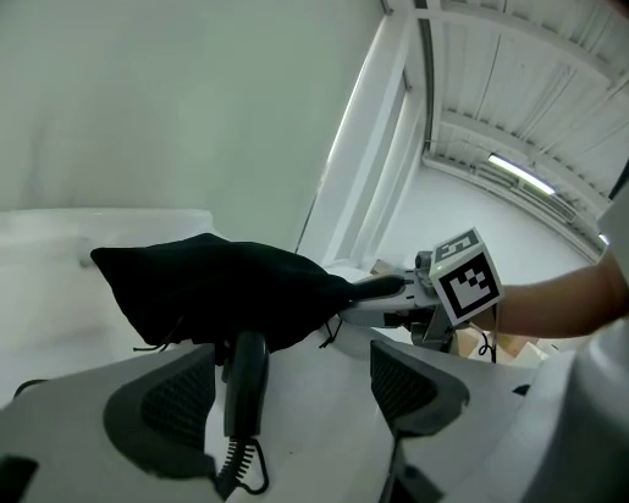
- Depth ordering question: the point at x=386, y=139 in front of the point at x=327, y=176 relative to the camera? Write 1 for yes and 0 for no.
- 0
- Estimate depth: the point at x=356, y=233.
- 210.3 cm
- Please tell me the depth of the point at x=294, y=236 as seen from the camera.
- 116.5 cm
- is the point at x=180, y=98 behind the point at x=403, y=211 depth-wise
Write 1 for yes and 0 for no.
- 0
